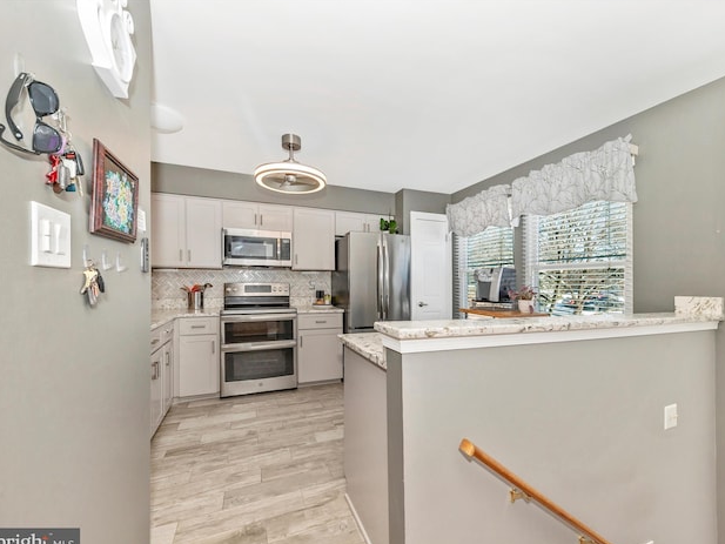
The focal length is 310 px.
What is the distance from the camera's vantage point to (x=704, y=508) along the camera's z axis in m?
1.81

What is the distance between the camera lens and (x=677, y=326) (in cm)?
168

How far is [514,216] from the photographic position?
10.5 feet

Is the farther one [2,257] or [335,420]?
[335,420]

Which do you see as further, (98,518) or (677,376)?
(677,376)

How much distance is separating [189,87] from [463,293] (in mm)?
3621

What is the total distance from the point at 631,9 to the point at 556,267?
194 cm

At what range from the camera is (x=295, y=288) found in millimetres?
4229

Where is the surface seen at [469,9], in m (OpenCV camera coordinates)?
(0.49, -1.20, 1.44)

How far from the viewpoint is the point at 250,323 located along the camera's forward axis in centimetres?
354

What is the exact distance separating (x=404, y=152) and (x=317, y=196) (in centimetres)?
143

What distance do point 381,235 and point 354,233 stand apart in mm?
353

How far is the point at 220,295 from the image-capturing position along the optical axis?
390 centimetres

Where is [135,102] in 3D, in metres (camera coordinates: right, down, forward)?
(-0.91, -0.68, 1.26)

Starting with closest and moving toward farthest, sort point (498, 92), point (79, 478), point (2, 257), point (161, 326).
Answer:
1. point (2, 257)
2. point (79, 478)
3. point (498, 92)
4. point (161, 326)

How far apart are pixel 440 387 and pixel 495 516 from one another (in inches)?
25.3

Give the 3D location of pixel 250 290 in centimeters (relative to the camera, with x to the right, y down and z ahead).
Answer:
(-139, 24, 389)

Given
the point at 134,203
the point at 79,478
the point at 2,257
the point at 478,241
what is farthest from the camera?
the point at 478,241

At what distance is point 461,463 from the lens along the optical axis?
3.91 ft

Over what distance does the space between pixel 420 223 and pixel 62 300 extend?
12.5 feet

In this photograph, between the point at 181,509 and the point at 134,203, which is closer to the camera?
the point at 134,203

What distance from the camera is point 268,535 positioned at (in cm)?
163

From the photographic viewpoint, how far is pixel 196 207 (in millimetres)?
3563
